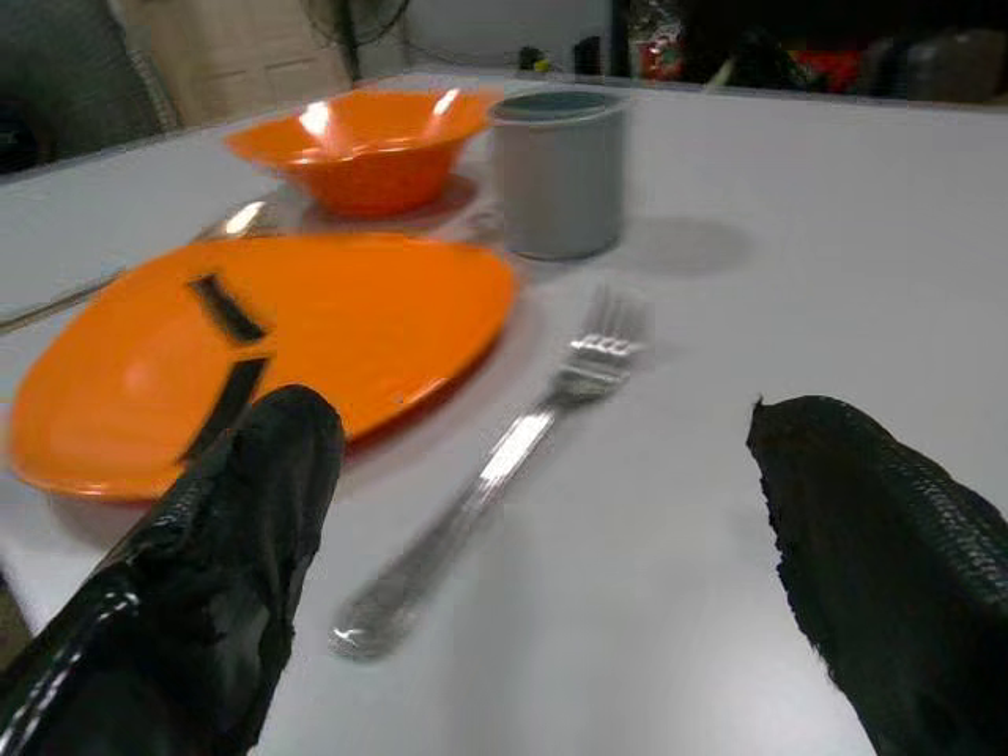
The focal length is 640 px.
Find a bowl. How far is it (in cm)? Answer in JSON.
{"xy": [372, 153], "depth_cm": 39.6}
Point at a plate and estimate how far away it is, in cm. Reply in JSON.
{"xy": [369, 318], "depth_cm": 31.4}
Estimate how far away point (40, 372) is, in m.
0.281
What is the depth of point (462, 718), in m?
0.160
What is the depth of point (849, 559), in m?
0.076
